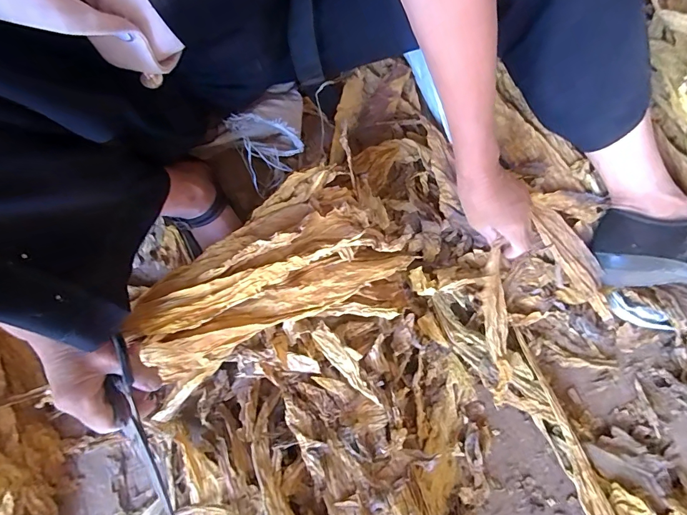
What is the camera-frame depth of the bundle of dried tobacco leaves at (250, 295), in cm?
43.0
